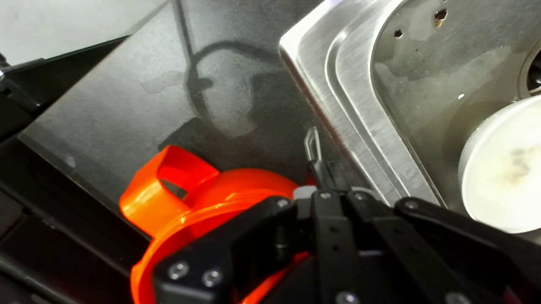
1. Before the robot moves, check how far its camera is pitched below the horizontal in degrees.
~66°
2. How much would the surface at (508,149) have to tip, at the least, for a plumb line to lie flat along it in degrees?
~83°
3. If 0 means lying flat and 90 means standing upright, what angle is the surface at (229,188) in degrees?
~81°
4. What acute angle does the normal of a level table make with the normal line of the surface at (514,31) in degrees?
~4°
